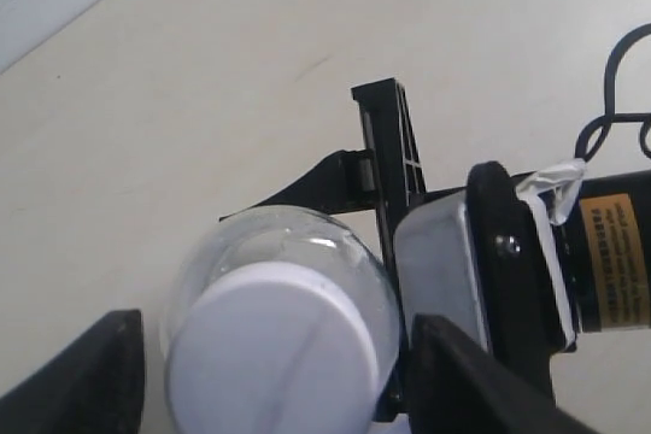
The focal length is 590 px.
### How far would my fingertips travel in a straight line to get to the white bottle cap at [275, 377] in cm? Reply in plain English.
The white bottle cap at [275, 377] lies roughly 1.3 centimeters from the fingertips.

